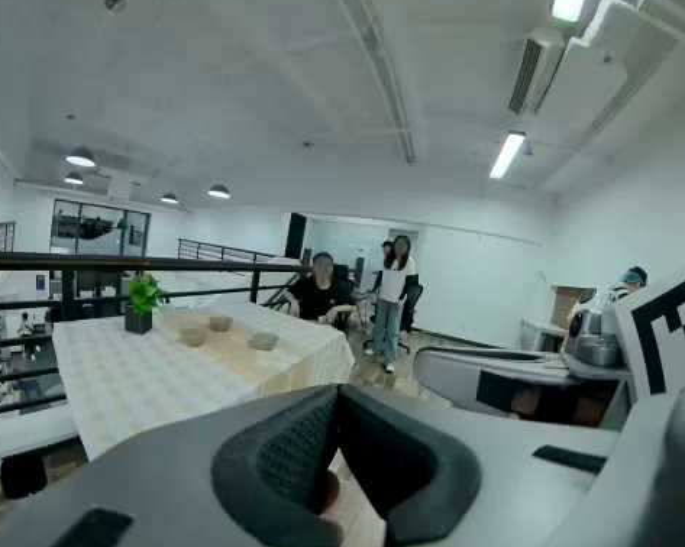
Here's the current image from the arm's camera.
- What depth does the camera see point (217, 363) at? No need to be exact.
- around 0.70 metres
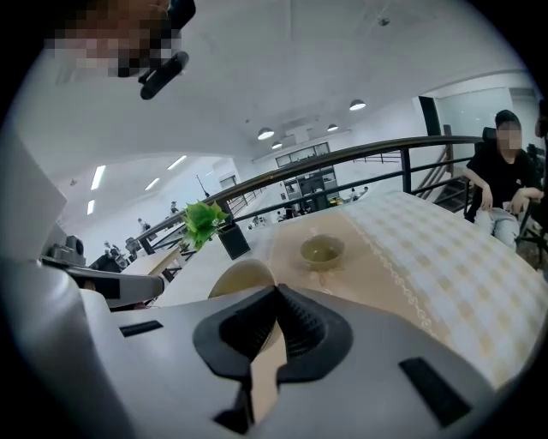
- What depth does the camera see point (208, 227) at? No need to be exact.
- around 0.37 metres
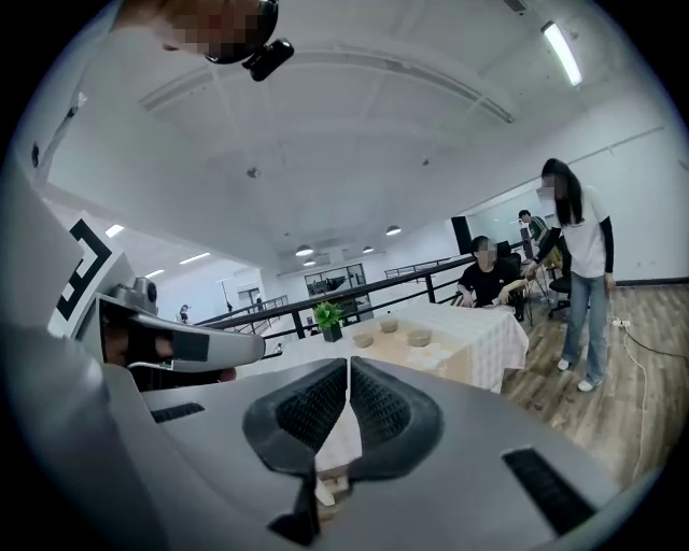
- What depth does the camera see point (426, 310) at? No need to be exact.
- around 1.16 metres
